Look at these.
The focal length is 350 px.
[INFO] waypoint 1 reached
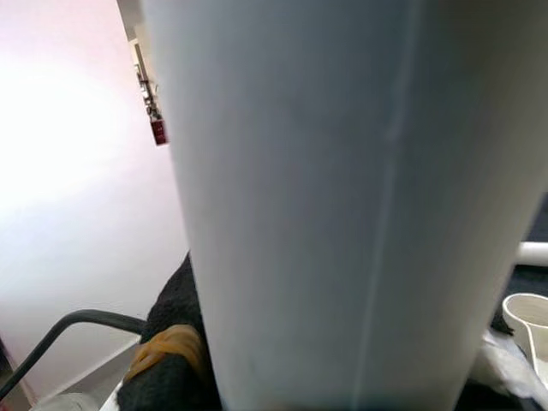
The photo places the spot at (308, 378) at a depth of 0.062 m.
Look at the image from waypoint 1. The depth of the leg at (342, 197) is 0.048 m.
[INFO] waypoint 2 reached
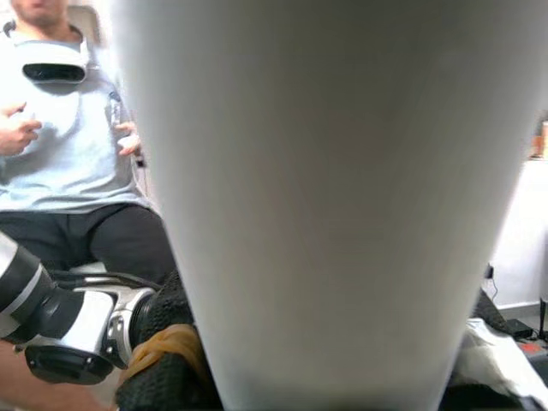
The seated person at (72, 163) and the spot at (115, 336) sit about 0.821 m from each other.
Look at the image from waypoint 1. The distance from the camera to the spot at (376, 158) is 0.047 m.
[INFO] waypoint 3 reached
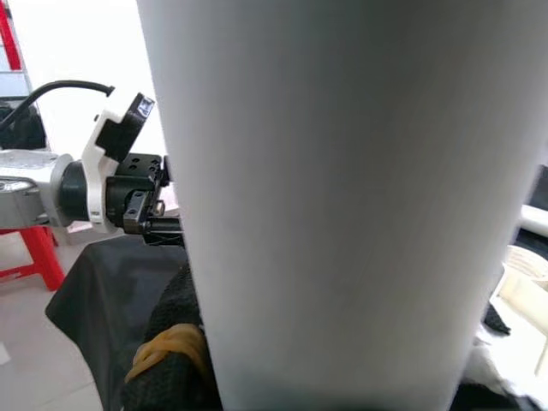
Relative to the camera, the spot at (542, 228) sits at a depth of 0.440 m.
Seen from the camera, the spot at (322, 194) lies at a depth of 0.046 m.
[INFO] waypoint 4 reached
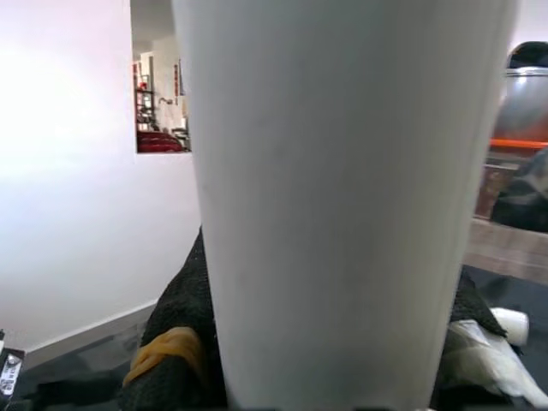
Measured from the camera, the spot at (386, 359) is 0.061 m away.
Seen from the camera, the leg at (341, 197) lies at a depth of 0.051 m.
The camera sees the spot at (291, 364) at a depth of 0.061 m.
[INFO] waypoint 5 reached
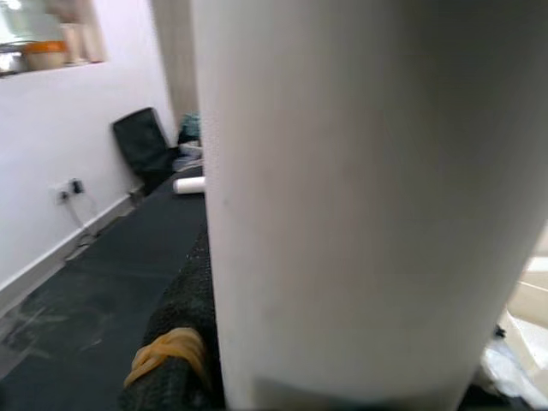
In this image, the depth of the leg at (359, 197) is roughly 0.045 m.
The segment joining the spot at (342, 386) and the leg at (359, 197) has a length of 0.036 m.
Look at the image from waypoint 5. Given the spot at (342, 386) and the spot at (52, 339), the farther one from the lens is the spot at (52, 339).
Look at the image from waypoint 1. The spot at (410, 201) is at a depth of 0.048 m.
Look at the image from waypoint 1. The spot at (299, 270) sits 0.053 m from the camera.
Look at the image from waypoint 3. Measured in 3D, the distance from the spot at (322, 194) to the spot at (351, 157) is 0.006 m.
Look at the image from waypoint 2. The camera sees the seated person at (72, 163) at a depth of 0.937 m.
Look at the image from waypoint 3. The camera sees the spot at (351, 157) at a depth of 0.044 m.
